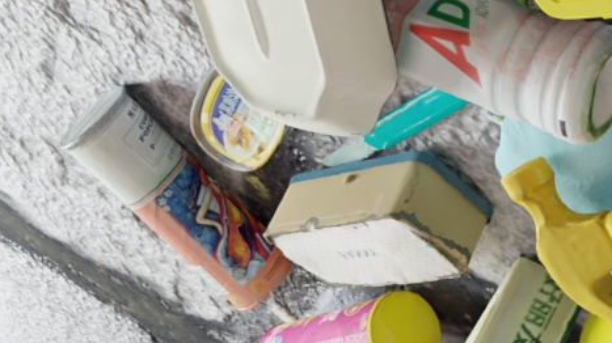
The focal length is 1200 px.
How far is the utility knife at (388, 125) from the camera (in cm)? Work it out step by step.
Edges: (325, 166), (449, 93)
Actual size parallel to the image plane: about 9.9 cm
Apparent size = sqrt((449 - 325)^2 + (166 - 93)^2) = 144 px
Distance = focal length * actual size / apparent size = 1200 * 9.9 / 144 = 82.5 cm
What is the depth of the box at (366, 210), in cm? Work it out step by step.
Edges: (267, 236), (492, 207)
Actual size parallel to the image plane: about 16.8 cm
Apparent size = sqrt((492 - 267)^2 + (236 - 207)^2) = 227 px
Distance = focal length * actual size / apparent size = 1200 * 16.8 / 227 = 88.8 cm
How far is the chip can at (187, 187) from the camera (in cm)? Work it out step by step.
Edges: (85, 112), (269, 295)
Actual size parallel to the image plane: about 22.1 cm
Apparent size = sqrt((269 - 85)^2 + (295 - 112)^2) = 260 px
Distance = focal length * actual size / apparent size = 1200 * 22.1 / 260 = 102.0 cm
